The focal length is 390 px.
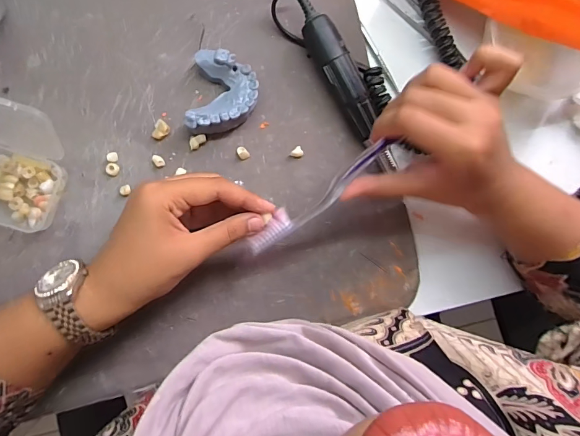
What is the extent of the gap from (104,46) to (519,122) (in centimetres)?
37.2

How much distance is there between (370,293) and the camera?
1.106 ft

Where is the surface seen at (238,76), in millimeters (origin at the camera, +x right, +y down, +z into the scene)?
(-42, -114, 303)

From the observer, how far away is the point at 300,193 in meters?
0.326

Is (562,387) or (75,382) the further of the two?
(75,382)

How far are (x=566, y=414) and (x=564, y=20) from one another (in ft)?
0.929

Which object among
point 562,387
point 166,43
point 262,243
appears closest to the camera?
point 562,387

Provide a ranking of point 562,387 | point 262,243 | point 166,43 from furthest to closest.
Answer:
point 166,43 → point 262,243 → point 562,387

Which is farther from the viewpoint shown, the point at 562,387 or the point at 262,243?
the point at 262,243

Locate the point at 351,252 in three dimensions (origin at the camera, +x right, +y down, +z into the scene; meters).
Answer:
(0.052, 0.029, 0.336)

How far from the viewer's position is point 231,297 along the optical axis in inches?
12.53

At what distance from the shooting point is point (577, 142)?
1.201 ft

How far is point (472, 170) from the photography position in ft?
0.801

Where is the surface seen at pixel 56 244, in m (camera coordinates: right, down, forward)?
(-0.183, 0.021, 0.296)

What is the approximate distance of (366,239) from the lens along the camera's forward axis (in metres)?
0.339

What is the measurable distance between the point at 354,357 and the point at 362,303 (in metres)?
0.105

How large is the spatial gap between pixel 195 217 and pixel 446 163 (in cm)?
17.6

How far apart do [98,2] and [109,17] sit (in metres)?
0.015

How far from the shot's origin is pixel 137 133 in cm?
30.7

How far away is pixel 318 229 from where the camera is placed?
328mm

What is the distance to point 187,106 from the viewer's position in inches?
12.32

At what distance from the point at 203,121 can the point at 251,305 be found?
0.153m
